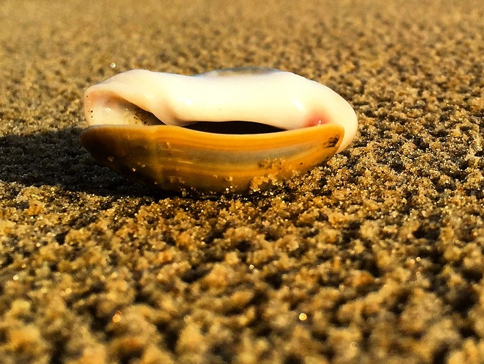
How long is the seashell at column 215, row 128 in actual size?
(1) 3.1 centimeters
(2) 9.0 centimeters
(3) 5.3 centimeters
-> 1
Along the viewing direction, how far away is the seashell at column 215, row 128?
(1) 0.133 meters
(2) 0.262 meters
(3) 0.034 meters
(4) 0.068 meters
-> 1
